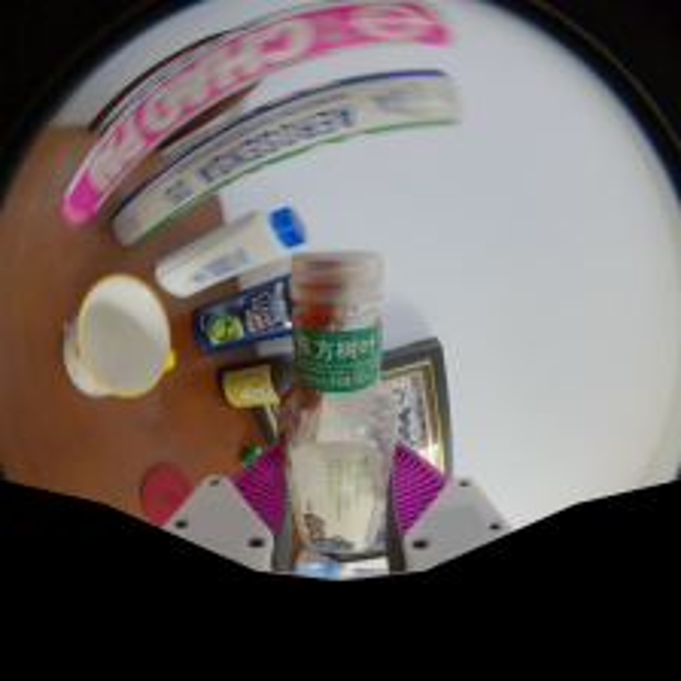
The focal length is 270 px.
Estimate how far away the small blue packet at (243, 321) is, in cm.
35.3
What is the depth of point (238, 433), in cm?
39.4
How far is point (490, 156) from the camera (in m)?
0.359
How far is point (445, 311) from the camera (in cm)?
45.3
